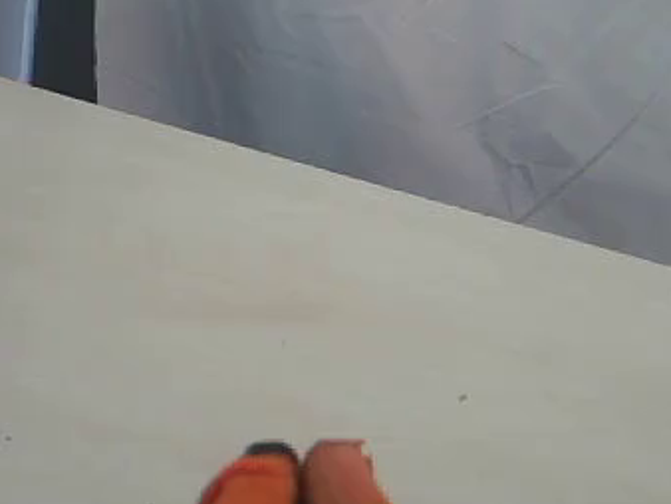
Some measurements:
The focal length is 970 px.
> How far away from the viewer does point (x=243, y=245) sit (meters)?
0.575 m
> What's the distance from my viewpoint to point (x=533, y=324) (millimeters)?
580 mm
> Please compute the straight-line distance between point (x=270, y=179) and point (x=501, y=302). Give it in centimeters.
18.0 cm
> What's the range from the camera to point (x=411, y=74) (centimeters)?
78.0 cm
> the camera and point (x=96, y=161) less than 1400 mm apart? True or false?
true
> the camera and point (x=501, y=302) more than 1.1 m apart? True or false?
false
